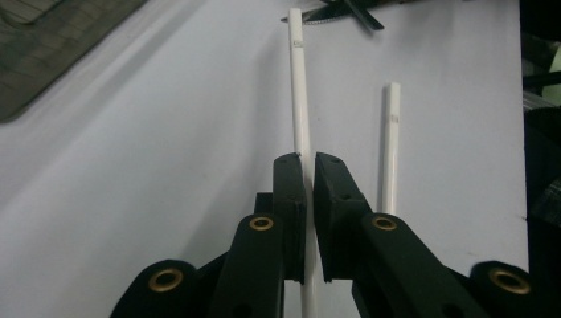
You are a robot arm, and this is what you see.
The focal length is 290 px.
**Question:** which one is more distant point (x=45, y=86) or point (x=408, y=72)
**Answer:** point (x=408, y=72)

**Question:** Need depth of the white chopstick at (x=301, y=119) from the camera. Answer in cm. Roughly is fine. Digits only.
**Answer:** 11

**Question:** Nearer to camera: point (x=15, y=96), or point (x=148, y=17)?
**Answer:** point (x=15, y=96)

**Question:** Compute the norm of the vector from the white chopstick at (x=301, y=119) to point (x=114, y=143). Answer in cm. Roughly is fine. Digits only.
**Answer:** 10

